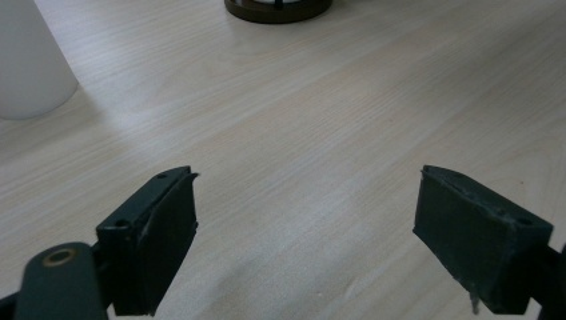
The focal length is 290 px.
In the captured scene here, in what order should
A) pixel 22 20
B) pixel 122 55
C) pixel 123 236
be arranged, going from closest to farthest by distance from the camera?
pixel 123 236, pixel 22 20, pixel 122 55

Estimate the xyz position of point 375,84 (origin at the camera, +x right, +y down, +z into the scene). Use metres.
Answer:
(0.064, -0.053, 0.201)

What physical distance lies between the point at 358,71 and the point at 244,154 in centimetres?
10.9

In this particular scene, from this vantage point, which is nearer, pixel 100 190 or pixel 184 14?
pixel 100 190

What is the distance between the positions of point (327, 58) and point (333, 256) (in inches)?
6.14

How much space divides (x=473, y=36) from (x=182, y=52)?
0.241 m

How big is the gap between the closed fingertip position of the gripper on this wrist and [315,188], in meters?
0.036

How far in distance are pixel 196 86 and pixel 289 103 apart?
0.067 metres

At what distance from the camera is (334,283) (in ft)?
0.389

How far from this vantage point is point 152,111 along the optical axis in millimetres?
186

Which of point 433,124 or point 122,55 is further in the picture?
point 122,55

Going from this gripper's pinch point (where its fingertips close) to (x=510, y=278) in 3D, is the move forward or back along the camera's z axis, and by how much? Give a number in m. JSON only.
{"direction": "back", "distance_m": 0.049}

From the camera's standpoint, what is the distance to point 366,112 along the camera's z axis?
0.603 ft

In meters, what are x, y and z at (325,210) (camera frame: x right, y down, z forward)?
(0.020, 0.024, 0.140)

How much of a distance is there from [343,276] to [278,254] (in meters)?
0.029

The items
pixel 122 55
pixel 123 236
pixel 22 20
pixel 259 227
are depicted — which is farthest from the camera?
pixel 122 55

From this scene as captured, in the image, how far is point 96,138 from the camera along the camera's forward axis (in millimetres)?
172

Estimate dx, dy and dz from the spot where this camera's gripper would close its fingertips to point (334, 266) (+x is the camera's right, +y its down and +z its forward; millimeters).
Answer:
(12, 38, 9)

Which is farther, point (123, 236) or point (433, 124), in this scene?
point (433, 124)

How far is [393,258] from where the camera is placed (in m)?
0.125

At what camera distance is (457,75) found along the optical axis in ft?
0.681

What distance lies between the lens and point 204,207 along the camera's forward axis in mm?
142

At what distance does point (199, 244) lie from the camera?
130 mm

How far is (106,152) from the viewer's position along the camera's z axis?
0.540 ft

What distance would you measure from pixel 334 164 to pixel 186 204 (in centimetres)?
9.2

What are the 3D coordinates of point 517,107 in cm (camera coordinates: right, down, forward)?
(15.1, -3.4, 18.5)

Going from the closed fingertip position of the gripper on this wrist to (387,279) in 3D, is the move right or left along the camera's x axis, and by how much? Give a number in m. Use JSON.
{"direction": "right", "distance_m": 0.034}
